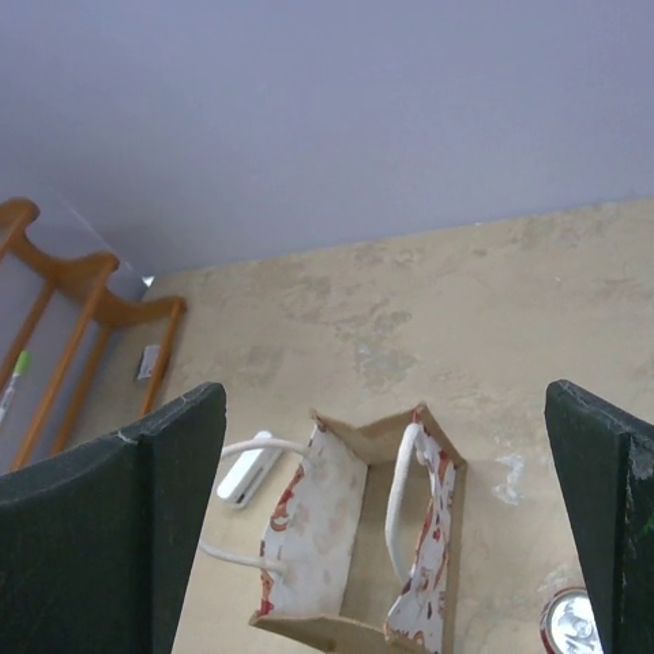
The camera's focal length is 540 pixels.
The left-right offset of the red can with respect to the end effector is 14.0 centimetres right.
